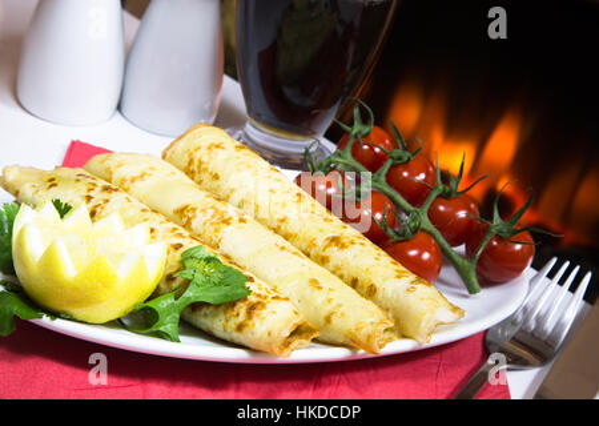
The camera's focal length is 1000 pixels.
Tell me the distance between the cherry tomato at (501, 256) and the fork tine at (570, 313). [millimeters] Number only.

41

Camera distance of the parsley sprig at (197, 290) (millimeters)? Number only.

379

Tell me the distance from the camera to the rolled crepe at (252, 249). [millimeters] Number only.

419

